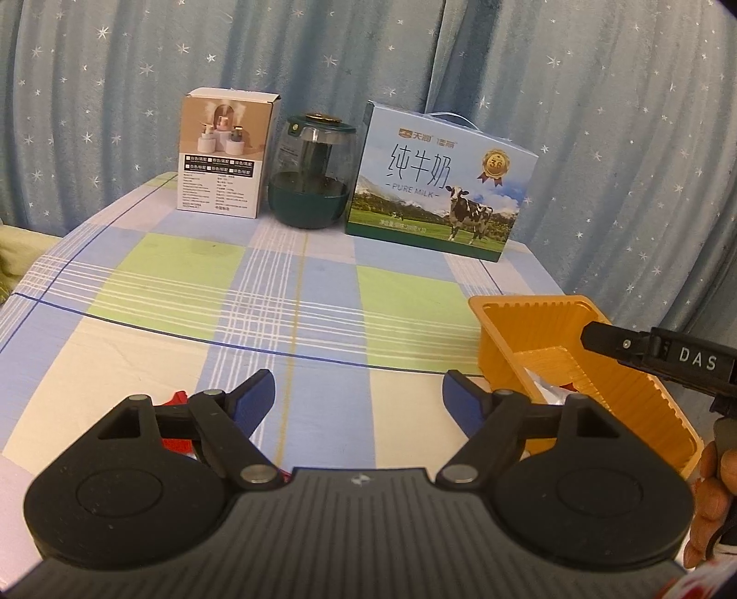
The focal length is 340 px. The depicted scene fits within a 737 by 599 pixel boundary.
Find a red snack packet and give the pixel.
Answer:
[177,445]

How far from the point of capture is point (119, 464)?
5.3 centimetres

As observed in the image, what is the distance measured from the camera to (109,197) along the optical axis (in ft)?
2.258

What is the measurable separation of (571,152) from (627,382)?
589 millimetres

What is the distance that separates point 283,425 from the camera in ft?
0.815

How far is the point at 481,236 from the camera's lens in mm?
549

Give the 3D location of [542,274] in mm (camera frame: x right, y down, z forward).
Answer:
(353, -35, 598)

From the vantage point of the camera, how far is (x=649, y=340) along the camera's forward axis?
0.449ft

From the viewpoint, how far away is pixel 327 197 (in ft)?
1.620

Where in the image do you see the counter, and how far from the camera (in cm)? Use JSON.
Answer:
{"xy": [184, 323], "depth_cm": 30.5}

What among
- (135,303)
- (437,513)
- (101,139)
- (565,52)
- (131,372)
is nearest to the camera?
(437,513)

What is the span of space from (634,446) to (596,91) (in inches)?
33.97

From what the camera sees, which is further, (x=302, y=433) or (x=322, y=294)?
(x=322, y=294)

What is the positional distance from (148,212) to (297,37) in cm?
43.9

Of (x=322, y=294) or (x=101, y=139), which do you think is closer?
(x=322, y=294)

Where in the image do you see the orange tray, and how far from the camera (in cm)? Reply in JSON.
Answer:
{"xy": [530, 323], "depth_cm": 36.2}

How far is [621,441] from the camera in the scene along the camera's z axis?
5.8 centimetres

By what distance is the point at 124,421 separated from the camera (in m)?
0.075

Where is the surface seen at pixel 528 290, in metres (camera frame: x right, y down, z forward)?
(0.280, -0.003, 0.526)

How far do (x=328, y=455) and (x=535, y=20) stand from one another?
33.04 inches
